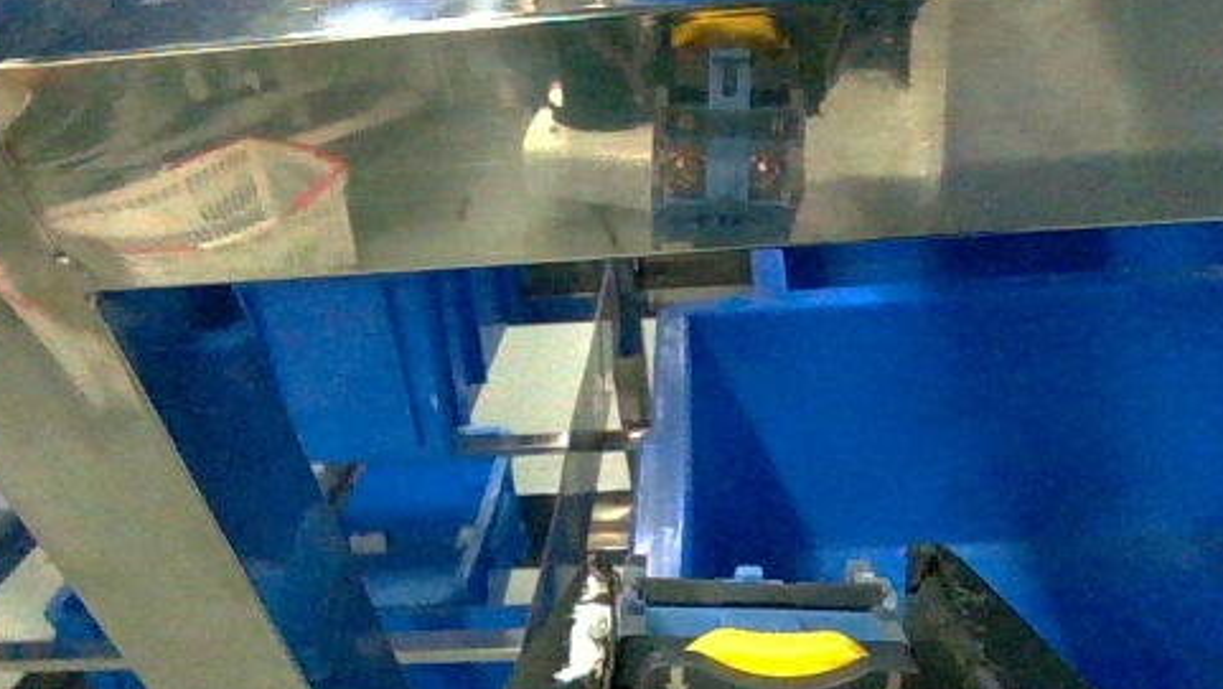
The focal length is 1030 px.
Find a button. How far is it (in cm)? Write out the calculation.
Location: (776, 649)
Endpoints: (695, 651), (865, 656)
Size in pixels = sqrt((865 - 695)^2 + (656 - 651)^2) = 170 px
Physical size: about 1.5 cm
Distance from the camera = focal length * physical size / size in pixels = 1030 * 1.5 / 170 = 9.1 cm
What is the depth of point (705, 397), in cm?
55.0
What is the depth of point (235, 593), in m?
0.20
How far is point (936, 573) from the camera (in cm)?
8.6
